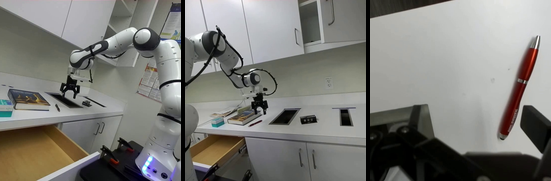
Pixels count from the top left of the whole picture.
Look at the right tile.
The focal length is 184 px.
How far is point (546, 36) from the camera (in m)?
0.227
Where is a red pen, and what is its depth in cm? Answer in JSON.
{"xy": [519, 93], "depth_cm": 22.8}
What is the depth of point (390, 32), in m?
0.227
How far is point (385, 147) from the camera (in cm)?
10.9
